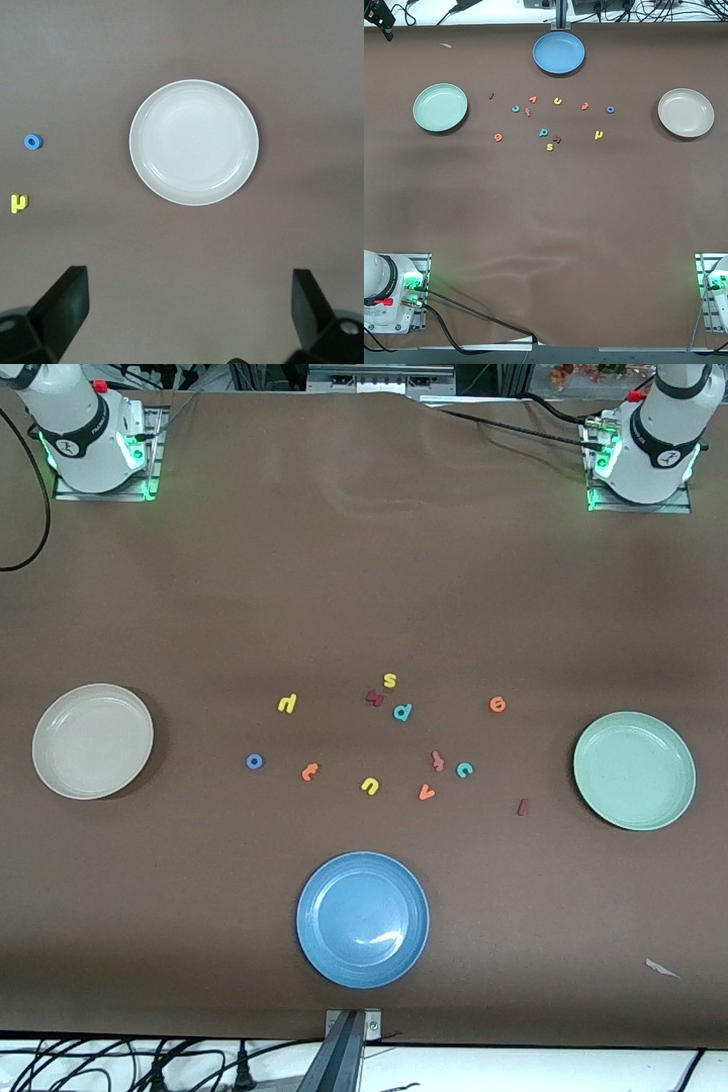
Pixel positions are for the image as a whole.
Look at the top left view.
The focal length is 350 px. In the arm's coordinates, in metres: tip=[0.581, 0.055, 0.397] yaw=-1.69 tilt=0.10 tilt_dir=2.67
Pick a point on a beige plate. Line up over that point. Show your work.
Beige plate: at (193, 142)
Where the gripper would land: (215, 136)
Error right in the image ≈ -0.034 m
Error up in the image ≈ -0.009 m
Image right, in the arm's axes = (cos(yaw), sin(yaw)) = (cos(-1.69), sin(-1.69)) = (-0.119, -0.993)
Image up, in the arm's axes = (-sin(yaw), cos(yaw)) = (0.993, -0.119)
Move = error right * image right + error up * image up = -0.034 * (-0.119, -0.993) + (-0.009) * (0.993, -0.119) = (-0.005, 0.035) m
Target = tip + move = (0.581, 0.055) + (-0.005, 0.035) = (0.576, 0.090) m
Length of the move = sqrt((-0.005)^2 + 0.035^2) = 0.035 m
Already lined up (within 0.02 m)? 0.035 >= 0.02, so no
